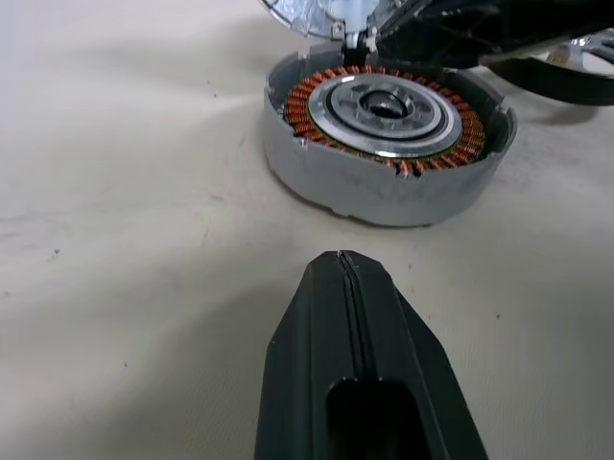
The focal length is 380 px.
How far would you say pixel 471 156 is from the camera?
0.115m

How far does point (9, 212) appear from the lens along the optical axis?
0.108 meters

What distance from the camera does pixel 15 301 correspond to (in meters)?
0.090

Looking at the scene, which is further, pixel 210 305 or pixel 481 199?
pixel 481 199

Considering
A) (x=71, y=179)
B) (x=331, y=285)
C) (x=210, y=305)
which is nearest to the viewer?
(x=331, y=285)

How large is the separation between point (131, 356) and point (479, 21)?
0.116 m

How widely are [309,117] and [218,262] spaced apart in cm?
5.5

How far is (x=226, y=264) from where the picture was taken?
0.102 meters

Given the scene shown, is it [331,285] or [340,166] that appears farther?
[340,166]

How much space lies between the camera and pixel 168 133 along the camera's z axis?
0.446 feet

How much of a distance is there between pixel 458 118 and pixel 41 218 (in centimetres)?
13.3

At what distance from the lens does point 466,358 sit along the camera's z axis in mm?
87

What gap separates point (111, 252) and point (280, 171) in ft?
0.176

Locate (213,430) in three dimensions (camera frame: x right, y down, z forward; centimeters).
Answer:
(-1.8, 3.9, 7.3)

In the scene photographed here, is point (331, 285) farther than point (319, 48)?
No

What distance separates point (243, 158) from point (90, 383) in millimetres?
82

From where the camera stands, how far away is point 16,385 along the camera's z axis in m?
0.077

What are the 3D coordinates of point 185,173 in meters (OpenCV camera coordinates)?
(-0.040, -0.020, 0.124)

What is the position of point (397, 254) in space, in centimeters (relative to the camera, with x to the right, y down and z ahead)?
(2.6, 0.6, 11.0)

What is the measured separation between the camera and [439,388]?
0.057 m

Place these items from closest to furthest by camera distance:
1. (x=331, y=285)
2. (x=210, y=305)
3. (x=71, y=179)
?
(x=331, y=285)
(x=210, y=305)
(x=71, y=179)

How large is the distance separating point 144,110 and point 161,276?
7.8 cm

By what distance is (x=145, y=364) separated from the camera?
82 millimetres
